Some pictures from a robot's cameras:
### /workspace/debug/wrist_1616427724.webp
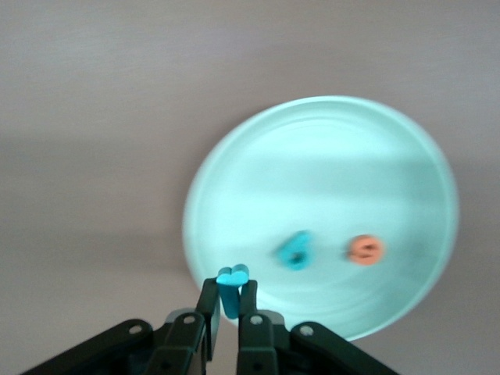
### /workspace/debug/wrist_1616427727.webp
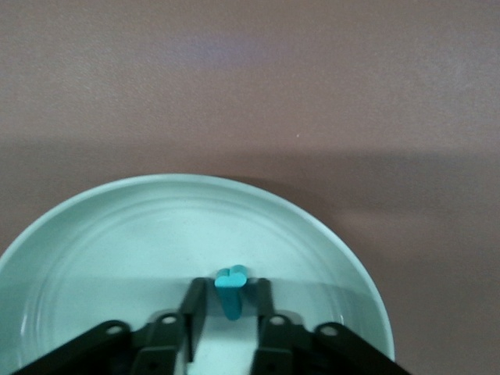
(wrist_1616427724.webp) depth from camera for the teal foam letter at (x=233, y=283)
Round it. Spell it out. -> Fifteen centimetres
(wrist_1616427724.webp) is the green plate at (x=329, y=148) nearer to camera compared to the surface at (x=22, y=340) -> Yes
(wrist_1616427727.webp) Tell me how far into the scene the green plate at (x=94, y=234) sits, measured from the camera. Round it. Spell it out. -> Fifteen centimetres
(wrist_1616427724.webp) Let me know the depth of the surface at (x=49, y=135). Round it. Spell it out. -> Twenty-three centimetres
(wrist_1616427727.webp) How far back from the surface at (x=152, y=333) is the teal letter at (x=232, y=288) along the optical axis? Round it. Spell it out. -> Four centimetres
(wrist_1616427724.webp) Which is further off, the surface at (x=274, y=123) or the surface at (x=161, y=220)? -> The surface at (x=161, y=220)
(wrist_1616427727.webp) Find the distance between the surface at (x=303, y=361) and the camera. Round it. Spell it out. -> Eleven centimetres
